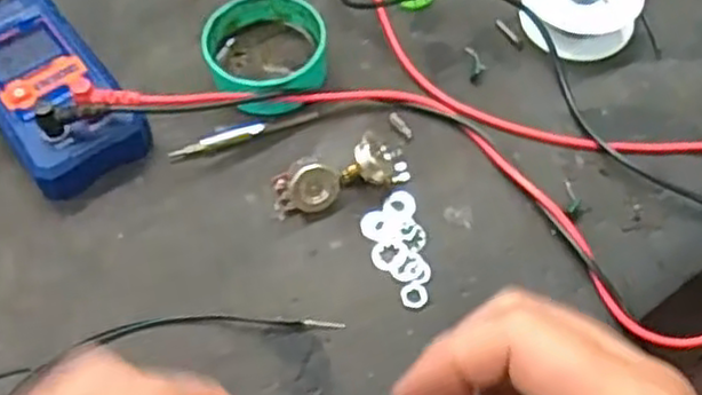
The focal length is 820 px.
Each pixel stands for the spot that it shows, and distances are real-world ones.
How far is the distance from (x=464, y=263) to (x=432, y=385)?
0.384 feet

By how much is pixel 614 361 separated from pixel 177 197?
0.746ft

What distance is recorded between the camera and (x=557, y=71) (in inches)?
16.72

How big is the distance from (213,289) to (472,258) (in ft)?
0.39

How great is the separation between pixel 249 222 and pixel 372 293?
0.222 ft

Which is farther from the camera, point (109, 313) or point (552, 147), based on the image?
point (552, 147)

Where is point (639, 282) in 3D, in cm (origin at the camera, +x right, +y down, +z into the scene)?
(13.1, 3.8, 36.5)

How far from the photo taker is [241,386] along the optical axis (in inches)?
13.55

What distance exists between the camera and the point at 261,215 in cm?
38.8

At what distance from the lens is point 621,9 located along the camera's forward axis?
1.402ft

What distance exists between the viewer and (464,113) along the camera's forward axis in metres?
0.41

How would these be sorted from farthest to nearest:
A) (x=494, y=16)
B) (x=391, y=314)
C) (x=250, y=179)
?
(x=494, y=16) → (x=250, y=179) → (x=391, y=314)

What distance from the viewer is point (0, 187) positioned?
1.313ft

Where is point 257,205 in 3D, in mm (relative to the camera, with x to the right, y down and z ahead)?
(-44, 4, 391)

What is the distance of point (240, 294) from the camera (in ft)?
1.20

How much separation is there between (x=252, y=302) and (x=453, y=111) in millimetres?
141

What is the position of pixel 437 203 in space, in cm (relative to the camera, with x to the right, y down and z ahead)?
(4.1, 0.3, 38.8)

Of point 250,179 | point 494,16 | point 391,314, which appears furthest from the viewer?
point 494,16

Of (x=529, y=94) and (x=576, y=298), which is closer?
(x=576, y=298)

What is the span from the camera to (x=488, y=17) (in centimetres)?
44.7

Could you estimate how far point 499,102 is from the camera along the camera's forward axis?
0.42 metres

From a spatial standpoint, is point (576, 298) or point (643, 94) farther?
point (643, 94)

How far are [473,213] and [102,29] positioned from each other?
22.9cm
